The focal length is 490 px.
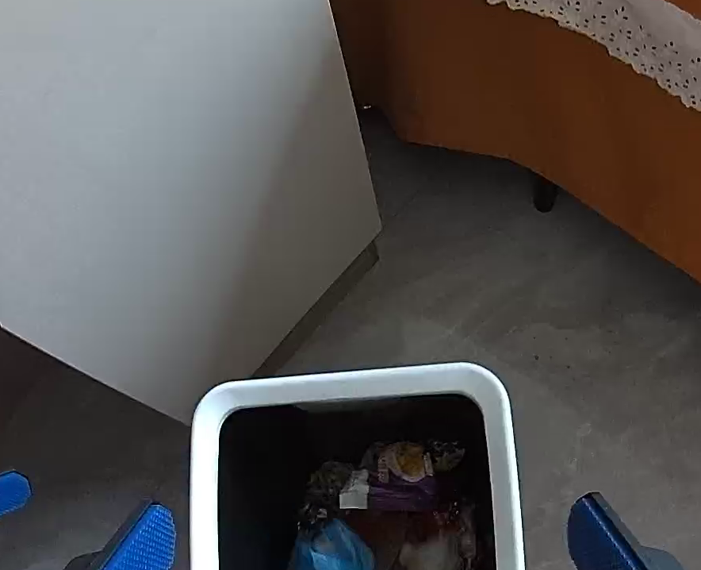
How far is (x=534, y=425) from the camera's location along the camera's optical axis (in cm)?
53.8

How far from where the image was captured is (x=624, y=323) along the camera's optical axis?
0.575 metres

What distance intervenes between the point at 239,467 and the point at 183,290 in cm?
15.1

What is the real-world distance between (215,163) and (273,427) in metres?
0.202

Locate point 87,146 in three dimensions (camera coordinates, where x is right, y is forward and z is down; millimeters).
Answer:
(-154, 251, -88)

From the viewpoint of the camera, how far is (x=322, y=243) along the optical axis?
513 mm

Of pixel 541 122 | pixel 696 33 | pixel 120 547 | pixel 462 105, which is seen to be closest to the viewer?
pixel 120 547

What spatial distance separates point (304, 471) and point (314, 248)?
0.766 ft

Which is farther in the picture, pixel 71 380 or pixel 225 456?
pixel 71 380

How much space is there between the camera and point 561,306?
604 mm

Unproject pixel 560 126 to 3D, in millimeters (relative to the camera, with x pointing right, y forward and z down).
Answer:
(218, 467, -176)

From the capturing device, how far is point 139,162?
0.947 feet

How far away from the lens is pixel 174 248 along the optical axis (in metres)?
0.352

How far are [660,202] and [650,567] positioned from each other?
47.8 centimetres

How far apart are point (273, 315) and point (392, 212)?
289mm

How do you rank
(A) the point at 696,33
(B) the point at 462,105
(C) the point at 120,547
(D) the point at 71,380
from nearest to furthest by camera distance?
(C) the point at 120,547
(A) the point at 696,33
(B) the point at 462,105
(D) the point at 71,380

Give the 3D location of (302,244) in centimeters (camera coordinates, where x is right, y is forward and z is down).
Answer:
(-4.8, 48.5, -4.1)

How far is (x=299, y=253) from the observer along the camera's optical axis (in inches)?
19.34

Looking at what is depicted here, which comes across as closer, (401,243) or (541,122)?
(541,122)

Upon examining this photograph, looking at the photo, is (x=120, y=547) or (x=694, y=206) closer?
(x=120, y=547)

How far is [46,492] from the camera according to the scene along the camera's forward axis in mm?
608

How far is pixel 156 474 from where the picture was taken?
1.943ft

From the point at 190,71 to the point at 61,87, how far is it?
87 millimetres
